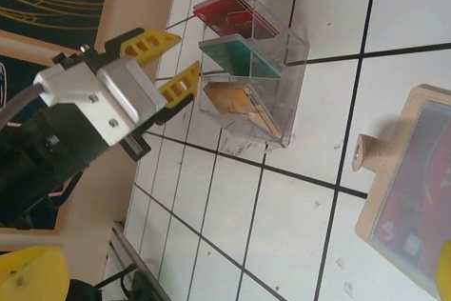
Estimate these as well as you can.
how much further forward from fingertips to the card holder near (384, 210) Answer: ~11.6 centimeters.
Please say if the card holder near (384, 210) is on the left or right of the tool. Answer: Right.
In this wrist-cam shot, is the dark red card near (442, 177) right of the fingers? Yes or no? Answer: Yes.
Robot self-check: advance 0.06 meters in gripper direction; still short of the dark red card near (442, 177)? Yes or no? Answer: Yes.
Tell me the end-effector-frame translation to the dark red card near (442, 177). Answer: 10.7 centimeters right / 4.5 centimeters down / 10.2 centimeters forward.
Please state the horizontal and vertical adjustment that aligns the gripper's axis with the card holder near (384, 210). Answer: 8.6 centimeters right / 7.9 centimeters down.
